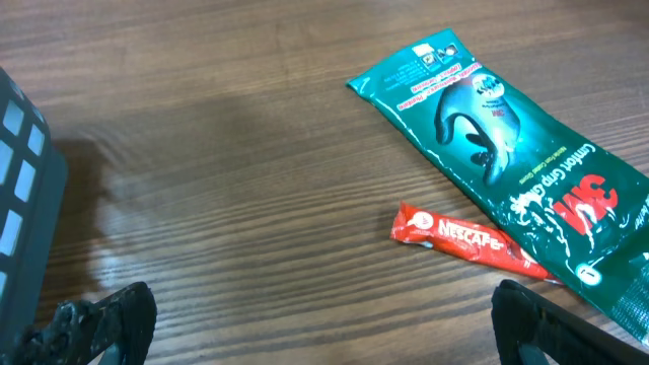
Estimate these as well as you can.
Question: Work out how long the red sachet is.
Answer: 10.7cm or so.

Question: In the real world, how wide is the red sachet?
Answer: Looks like 2.8cm.

